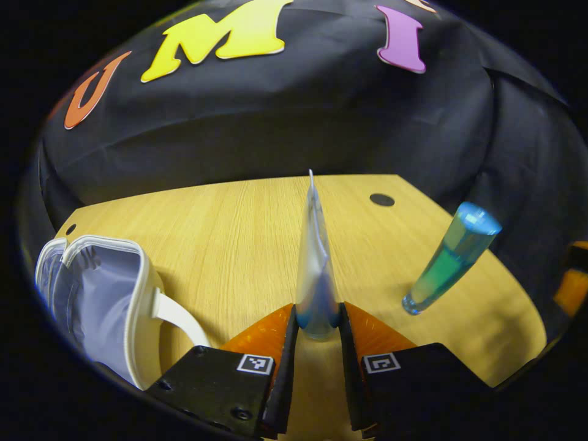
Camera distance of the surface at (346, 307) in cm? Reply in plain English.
The depth is 12.6 cm.
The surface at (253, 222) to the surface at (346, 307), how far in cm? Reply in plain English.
They're about 22.5 cm apart.
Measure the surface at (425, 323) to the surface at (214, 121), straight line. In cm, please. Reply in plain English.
Somewhere around 51.4 cm.
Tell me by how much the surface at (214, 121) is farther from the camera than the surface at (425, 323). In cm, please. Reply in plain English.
Looks like 18.5 cm.
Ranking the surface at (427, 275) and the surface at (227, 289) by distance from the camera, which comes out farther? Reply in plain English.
The surface at (227, 289) lies farther out.
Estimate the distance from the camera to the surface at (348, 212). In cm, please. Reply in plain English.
Roughly 33.2 cm from the viewpoint.
